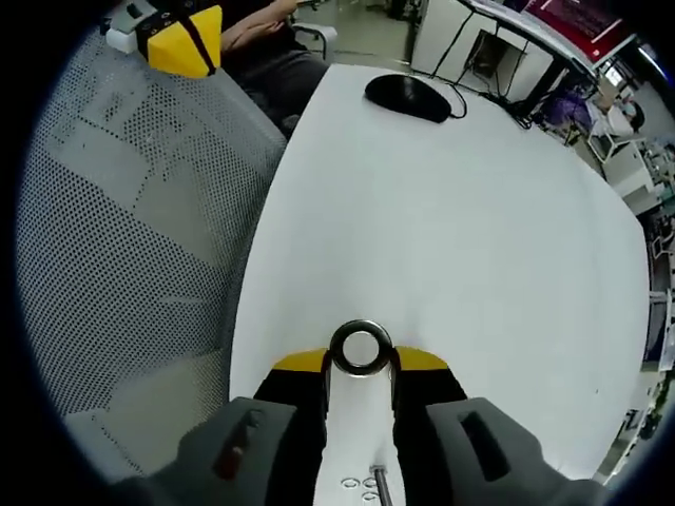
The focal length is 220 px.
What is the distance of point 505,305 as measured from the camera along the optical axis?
18.9 cm

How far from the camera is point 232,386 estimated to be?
0.538ft

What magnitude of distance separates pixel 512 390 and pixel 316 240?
272 mm

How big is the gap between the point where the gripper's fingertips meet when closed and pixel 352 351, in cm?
5.9

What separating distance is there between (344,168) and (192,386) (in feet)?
0.908

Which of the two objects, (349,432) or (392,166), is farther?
(392,166)

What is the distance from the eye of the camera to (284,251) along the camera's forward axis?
0.196 metres

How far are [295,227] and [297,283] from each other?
0.171ft

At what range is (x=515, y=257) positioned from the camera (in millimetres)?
201

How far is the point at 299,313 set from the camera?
184mm

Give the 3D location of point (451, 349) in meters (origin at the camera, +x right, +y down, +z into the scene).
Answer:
(0.092, 0.092, 0.179)

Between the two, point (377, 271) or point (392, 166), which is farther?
point (392, 166)

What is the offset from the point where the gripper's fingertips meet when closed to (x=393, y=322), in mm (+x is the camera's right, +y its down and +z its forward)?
(24, 6, 57)

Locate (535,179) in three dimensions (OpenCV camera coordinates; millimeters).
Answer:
(264, -104, 230)

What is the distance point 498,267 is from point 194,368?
1.070ft

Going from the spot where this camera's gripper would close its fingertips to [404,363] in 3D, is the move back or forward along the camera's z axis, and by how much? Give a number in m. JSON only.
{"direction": "back", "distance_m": 0.041}

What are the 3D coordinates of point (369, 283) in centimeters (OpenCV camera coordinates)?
(1.4, 2.8, 19.2)

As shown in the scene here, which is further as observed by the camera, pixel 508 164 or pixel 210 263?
pixel 508 164

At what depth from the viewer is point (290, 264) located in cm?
19.4

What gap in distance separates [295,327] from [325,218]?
0.102 m

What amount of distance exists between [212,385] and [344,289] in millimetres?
182

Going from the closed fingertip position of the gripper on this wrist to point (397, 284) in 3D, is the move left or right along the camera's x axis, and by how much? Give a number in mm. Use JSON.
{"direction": "right", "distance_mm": 27}

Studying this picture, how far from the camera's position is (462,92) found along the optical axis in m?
0.267

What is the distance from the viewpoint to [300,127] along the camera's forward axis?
23.2 centimetres

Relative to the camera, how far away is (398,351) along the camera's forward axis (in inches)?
4.06
